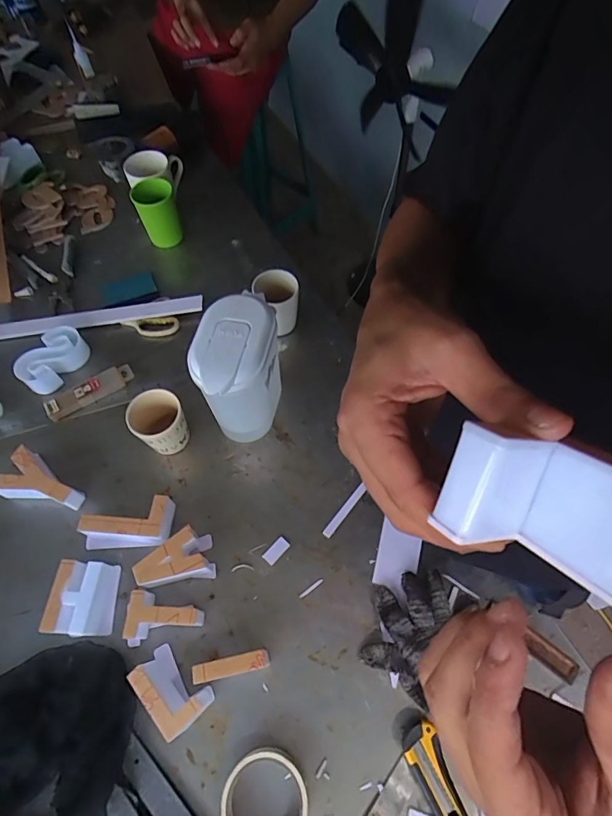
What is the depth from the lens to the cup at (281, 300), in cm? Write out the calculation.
Edges: (280, 269), (280, 337)
Real size across the line of sight: about 11.4 cm
Size in pixels = 337 - 269 = 68 px
Focal length: about 440 px
Distance = focal length * real size / size in pixels = 440 * 11.4 / 68 = 73.8 cm
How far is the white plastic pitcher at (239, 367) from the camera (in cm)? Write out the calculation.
Edges: (230, 295), (241, 443)
Real size across the line of sight: about 20.4 cm
Size in pixels = sqrt((241 - 230)^2 + (443 - 295)^2) = 148 px
Distance = focal length * real size / size in pixels = 440 * 20.4 / 148 = 60.6 cm
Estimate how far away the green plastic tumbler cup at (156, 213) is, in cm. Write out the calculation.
Edges: (143, 179), (175, 246)
Real size across the line of sight: about 14.2 cm
Size in pixels = sqrt((175 - 143)^2 + (246 - 179)^2) = 74 px
Distance = focal length * real size / size in pixels = 440 * 14.2 / 74 = 84.4 cm
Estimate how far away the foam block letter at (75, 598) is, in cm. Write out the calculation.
Edges: (39, 631), (120, 567)
Real size across the line of sight: about 13.0 cm
Size in pixels = sqrt((120 - 39)^2 + (631 - 567)^2) = 103 px
Distance = focal length * real size / size in pixels = 440 * 13.0 / 103 = 55.5 cm
